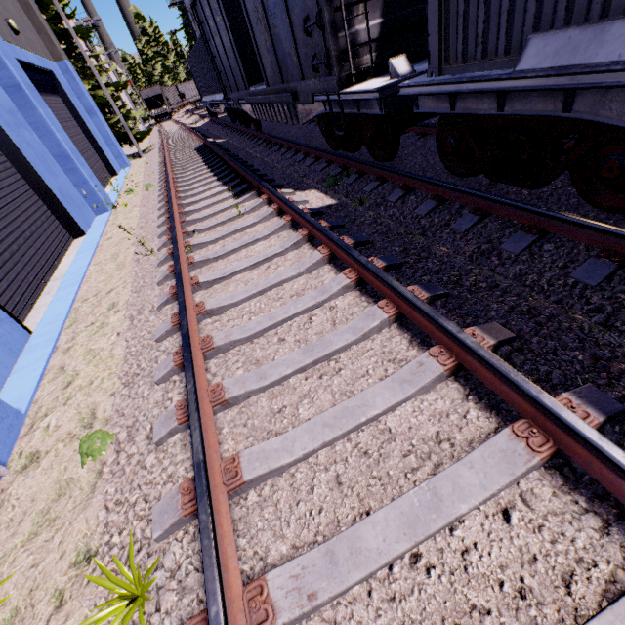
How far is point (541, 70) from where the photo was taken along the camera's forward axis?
2.76 meters

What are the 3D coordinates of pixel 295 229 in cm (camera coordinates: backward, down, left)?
(-534, -143, 29)

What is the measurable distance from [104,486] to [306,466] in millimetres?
1799

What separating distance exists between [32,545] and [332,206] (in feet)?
18.6

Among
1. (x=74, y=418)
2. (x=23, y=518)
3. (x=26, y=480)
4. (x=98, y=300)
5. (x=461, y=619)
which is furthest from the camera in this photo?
(x=98, y=300)

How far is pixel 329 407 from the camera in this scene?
2541mm

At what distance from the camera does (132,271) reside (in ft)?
19.9

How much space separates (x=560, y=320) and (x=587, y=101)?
1880mm

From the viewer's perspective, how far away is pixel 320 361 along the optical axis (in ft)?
9.57

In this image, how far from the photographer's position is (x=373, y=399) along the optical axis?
7.87 ft

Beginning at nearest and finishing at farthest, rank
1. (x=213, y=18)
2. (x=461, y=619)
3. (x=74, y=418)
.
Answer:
(x=461, y=619) → (x=74, y=418) → (x=213, y=18)

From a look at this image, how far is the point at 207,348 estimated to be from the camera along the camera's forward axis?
10.8 ft

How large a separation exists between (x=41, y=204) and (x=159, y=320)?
681 centimetres

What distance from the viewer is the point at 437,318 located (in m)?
2.53

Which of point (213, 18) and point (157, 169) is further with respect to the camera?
point (157, 169)

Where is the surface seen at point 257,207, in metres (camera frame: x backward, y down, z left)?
(-6.51, -2.19, 1.15)

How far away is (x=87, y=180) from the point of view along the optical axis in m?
9.90

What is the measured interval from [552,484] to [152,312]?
15.5ft

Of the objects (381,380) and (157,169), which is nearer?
(381,380)

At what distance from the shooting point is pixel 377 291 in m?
3.49

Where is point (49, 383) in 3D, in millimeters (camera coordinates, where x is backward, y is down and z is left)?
(-3992, 904, 3362)

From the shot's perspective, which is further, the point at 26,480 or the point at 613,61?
the point at 26,480

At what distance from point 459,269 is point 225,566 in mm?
3384
